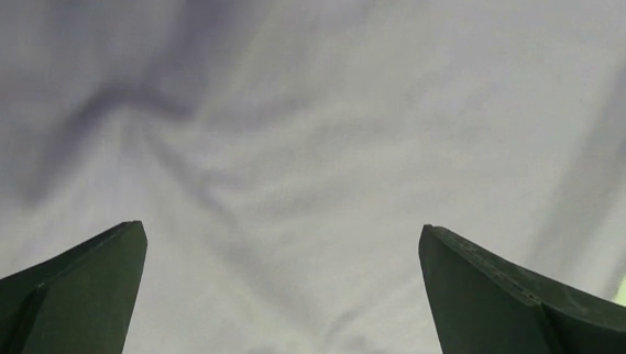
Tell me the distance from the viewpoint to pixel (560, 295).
around 3.5 inches
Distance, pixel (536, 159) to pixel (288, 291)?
around 7.3 inches
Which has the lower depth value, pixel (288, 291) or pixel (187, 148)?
pixel (187, 148)
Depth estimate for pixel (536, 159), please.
around 12.6 inches
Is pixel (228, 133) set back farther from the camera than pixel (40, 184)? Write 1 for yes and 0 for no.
1
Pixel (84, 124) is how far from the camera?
around 6.6 inches
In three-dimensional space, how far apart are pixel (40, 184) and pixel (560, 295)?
around 6.7 inches
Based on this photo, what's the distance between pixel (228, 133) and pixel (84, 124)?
around 2.2 inches
